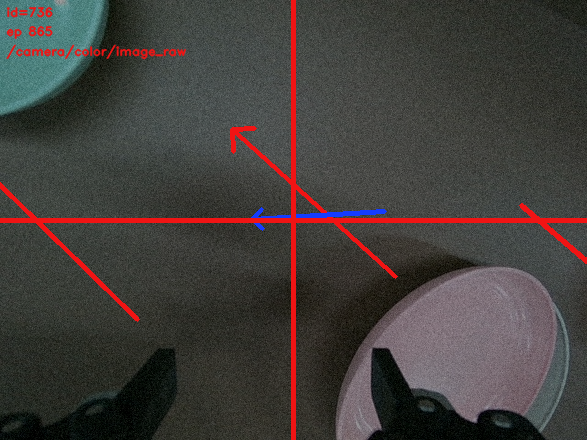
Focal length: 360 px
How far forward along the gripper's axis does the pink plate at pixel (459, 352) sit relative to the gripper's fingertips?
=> 12.5 centimetres
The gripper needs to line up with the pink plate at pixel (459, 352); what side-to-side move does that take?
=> Right: 14.5 centimetres
